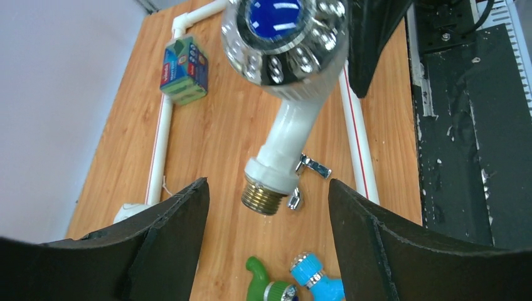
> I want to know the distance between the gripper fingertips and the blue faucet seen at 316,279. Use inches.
8.8 in
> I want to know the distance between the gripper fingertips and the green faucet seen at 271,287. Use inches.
9.5 in
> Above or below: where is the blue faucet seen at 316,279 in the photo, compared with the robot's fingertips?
below
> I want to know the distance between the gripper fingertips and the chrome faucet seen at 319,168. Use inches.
9.9 in
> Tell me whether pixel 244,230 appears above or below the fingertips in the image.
below
